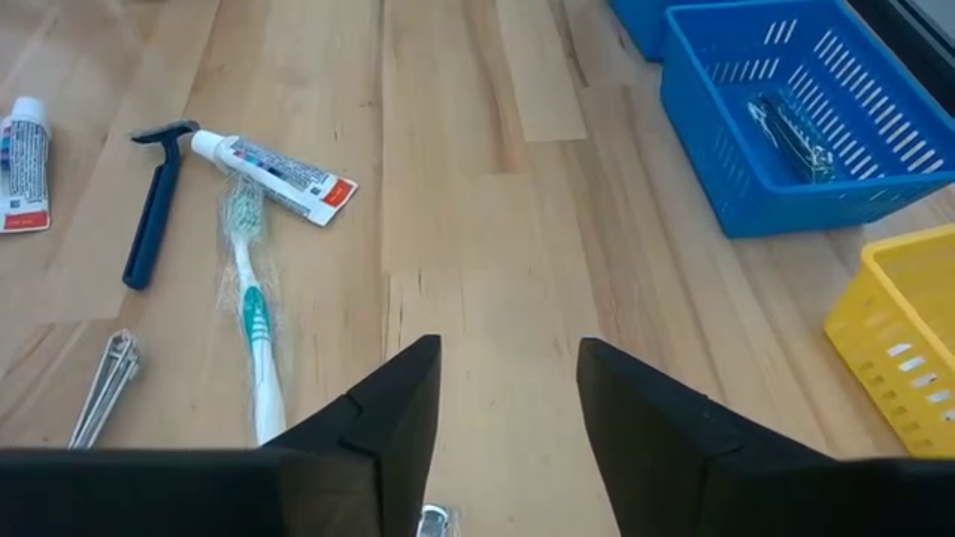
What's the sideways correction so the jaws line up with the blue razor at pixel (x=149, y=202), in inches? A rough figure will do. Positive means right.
-8
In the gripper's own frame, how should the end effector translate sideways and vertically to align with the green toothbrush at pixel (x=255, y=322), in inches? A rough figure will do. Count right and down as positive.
(-5, 2)
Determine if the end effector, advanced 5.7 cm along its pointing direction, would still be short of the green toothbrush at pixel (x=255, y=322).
yes
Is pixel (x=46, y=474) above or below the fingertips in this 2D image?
below
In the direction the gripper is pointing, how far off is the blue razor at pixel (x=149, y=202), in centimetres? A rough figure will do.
18
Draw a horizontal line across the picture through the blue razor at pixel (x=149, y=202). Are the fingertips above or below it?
below
